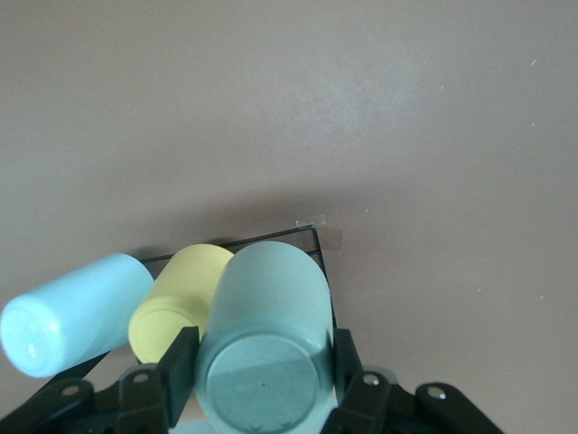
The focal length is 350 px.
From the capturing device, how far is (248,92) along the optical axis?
33.9 cm

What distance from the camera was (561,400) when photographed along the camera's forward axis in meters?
0.392

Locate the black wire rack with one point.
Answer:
(271, 238)

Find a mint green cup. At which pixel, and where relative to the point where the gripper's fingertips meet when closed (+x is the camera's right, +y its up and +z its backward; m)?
(266,325), offset (0.001, 0.019, 0.031)

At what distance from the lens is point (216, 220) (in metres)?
0.364

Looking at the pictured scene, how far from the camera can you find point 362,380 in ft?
0.368

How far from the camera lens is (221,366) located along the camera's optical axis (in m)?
0.133

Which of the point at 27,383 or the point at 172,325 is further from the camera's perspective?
the point at 27,383

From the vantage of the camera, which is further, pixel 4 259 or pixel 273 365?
pixel 4 259

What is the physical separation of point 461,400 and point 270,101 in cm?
30.0

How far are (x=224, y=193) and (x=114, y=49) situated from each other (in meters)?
0.174

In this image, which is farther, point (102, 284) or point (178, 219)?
point (178, 219)

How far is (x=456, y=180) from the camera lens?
350 mm

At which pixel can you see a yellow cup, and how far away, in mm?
(176, 303), 203 mm

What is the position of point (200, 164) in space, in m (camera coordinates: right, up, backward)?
(-0.092, 0.055, -0.354)

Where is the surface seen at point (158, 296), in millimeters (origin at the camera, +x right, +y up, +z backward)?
(-78, -46, -206)

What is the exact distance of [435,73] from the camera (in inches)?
13.05

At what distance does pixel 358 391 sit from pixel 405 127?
28.9cm

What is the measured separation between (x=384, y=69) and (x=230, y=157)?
172 millimetres

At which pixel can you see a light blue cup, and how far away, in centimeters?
(77, 316), 22.7 centimeters

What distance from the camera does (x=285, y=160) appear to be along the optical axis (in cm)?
35.1
